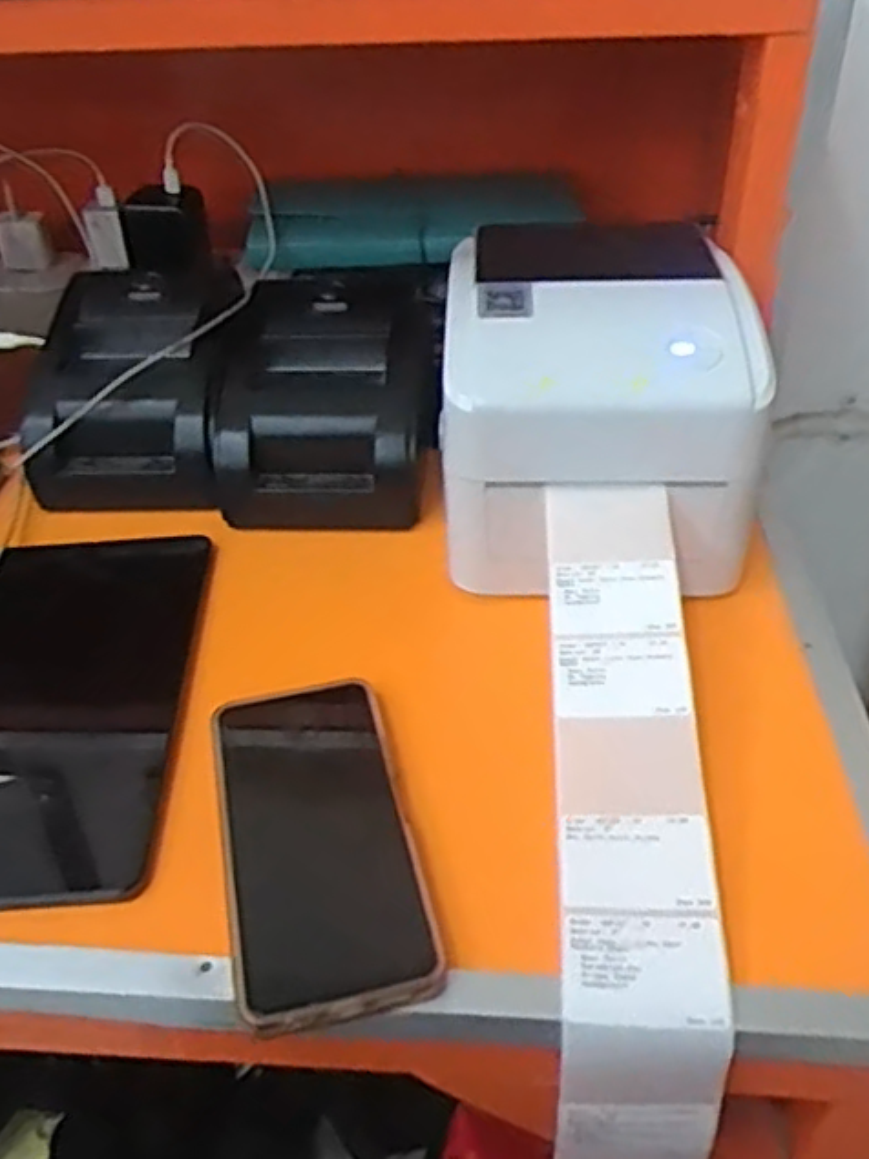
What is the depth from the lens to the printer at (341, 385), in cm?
67.8
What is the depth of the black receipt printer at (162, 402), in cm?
69.5
